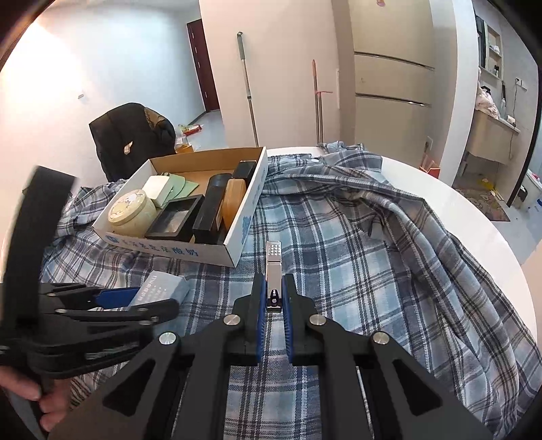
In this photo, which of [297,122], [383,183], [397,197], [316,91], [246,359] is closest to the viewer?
[246,359]

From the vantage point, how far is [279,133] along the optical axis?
1573mm

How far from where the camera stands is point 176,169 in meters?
0.353

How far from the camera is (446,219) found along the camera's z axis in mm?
219

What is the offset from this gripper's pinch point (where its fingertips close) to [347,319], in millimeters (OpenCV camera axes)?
(65, 44, 28)

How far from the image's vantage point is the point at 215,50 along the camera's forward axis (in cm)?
110.1

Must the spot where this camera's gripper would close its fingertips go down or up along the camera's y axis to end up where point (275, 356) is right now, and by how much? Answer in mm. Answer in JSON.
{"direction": "down", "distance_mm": 68}

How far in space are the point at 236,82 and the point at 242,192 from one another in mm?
1503

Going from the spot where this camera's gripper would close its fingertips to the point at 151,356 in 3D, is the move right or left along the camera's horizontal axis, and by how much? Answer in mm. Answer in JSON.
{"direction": "left", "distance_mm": 40}

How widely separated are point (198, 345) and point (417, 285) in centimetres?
19.8

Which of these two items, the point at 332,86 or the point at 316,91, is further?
the point at 332,86

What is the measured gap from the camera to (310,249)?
0.712ft

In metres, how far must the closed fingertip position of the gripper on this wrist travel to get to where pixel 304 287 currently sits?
0.068

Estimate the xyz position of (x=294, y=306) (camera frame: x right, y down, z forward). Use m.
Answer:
(0.011, 0.036, 0.087)

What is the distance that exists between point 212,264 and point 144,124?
1.440 metres

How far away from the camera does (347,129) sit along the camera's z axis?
1.233 meters

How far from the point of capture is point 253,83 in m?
1.291

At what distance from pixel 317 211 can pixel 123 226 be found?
258mm

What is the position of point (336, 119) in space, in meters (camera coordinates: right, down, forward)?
(0.519, -0.834, 1.421)

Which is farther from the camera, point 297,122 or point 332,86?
point 297,122

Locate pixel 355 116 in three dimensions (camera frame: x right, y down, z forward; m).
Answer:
(0.488, -0.625, 0.998)

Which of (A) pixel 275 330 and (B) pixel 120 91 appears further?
(B) pixel 120 91

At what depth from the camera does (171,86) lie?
8.269ft

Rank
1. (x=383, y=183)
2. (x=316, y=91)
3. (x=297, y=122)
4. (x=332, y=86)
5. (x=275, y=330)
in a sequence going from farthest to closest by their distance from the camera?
(x=297, y=122)
(x=332, y=86)
(x=316, y=91)
(x=383, y=183)
(x=275, y=330)

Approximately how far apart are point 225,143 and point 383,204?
2464 mm

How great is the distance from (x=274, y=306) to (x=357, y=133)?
1242mm

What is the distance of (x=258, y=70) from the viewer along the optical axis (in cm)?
121.6
